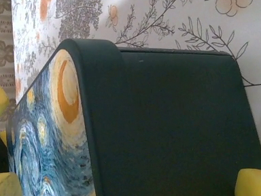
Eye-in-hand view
* **lateral move to align with the box near 177,143:** right by 0.6 inches
* **the box near 177,143 offset above or below gripper aim (wrist camera):** up by 0.6 inches
